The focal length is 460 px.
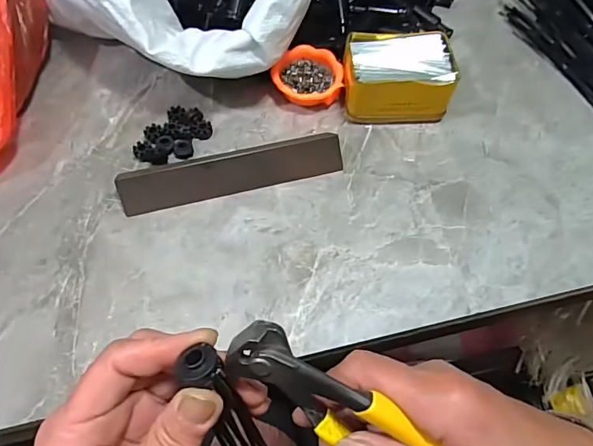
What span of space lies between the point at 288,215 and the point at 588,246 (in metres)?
0.292

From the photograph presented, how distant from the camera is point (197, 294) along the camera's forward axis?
0.399 m

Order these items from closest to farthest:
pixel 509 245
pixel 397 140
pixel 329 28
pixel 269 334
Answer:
pixel 269 334 < pixel 509 245 < pixel 397 140 < pixel 329 28

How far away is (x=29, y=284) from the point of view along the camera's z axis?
1.291 ft

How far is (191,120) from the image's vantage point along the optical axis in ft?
1.568

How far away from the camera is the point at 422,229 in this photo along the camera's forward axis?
44.4 cm

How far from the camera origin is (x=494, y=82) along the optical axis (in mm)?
552

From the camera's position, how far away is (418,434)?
207 millimetres

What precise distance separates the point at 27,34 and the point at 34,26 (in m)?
0.016

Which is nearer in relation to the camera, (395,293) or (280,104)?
(395,293)

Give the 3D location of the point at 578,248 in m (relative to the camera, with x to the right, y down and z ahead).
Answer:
(0.271, 0.024, 0.443)

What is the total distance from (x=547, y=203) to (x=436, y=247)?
0.438 ft

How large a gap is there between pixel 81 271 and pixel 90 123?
6.74 inches

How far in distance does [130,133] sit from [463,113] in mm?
368

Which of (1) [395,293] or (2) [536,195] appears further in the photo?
(2) [536,195]

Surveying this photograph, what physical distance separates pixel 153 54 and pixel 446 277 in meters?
0.340

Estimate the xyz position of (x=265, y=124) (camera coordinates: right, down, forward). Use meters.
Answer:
(-0.034, -0.107, 0.499)

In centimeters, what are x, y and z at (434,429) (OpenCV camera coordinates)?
(6.1, 9.0, 20.2)

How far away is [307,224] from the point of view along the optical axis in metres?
0.438

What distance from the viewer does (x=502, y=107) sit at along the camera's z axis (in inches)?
21.05

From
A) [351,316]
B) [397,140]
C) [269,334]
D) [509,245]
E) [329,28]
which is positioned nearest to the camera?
[269,334]

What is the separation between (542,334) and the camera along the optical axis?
960mm

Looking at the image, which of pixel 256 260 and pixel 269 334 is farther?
pixel 256 260
